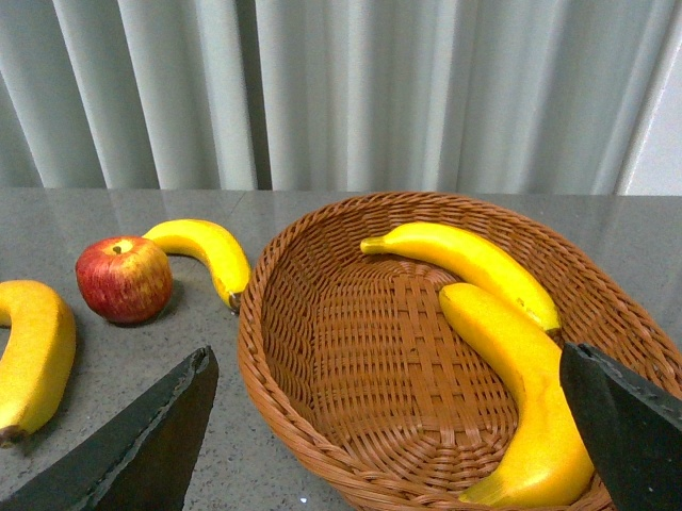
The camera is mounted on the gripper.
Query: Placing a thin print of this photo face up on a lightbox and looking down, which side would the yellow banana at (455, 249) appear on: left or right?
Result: right
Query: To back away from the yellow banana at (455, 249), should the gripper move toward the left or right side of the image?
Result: left
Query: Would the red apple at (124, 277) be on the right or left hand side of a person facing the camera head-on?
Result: right
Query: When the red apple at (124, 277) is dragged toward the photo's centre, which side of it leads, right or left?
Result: right
